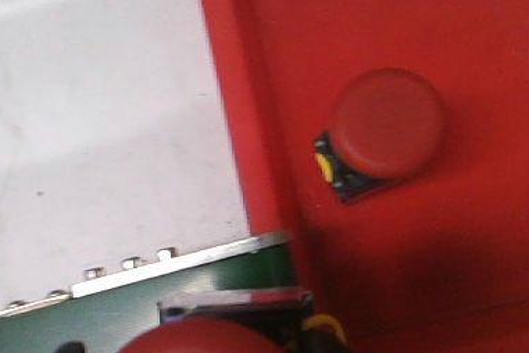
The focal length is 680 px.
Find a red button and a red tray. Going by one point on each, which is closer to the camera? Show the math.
Red button: pixel (386, 127), depth ≈ 21.9 cm
Red tray: pixel (489, 266), depth ≈ 28.1 cm
Depths: 21.9 < 28.1
Closer to the camera: red button
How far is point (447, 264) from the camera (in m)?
0.282
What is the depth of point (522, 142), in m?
0.287
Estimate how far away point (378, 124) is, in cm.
21.9
